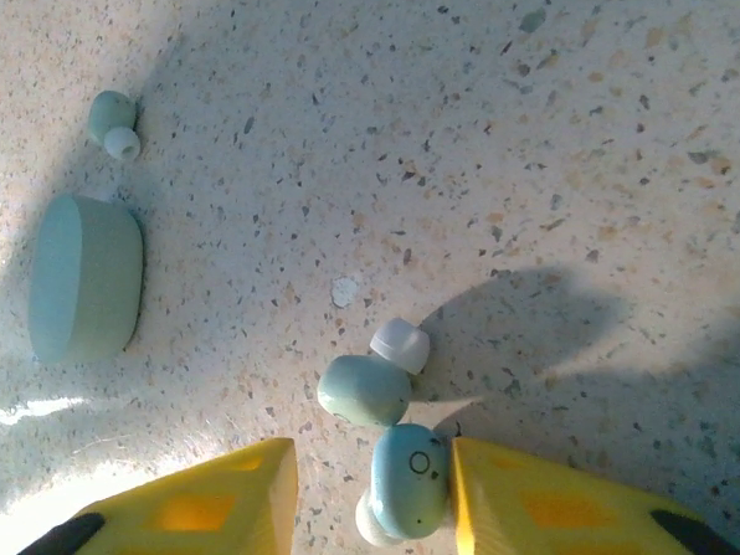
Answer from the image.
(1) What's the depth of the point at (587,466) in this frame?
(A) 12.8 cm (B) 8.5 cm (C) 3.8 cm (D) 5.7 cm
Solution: B
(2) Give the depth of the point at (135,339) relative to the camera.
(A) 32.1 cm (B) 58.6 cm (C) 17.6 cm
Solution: C
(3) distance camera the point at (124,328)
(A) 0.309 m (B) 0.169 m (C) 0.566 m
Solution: B
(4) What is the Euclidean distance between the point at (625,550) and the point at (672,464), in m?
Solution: 0.028 m.
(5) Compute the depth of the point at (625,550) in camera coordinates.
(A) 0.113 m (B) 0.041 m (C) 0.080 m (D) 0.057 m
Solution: D
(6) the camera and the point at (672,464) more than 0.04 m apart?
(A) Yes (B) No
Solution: A
